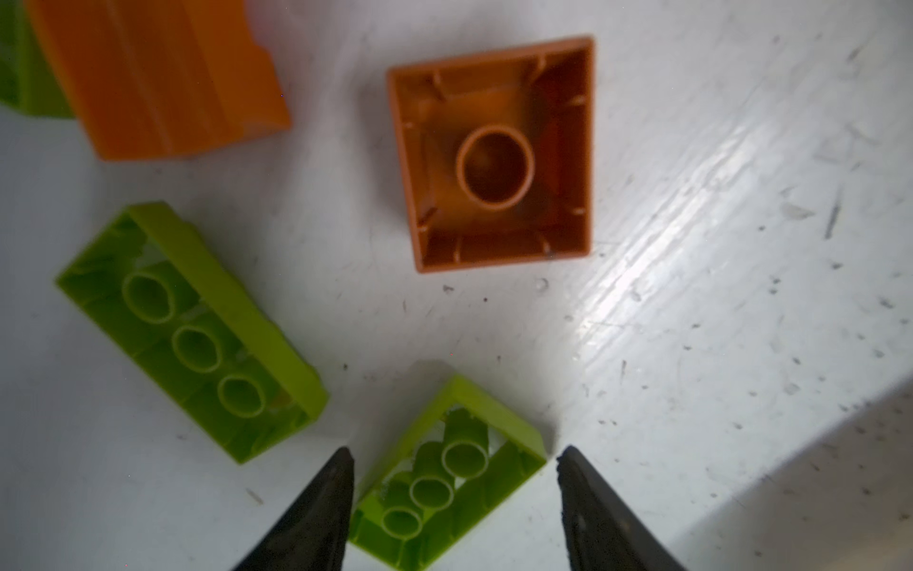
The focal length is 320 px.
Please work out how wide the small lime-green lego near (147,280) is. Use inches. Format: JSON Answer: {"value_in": 1.4}
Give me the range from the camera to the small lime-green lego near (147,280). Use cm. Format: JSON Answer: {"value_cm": 8.2}
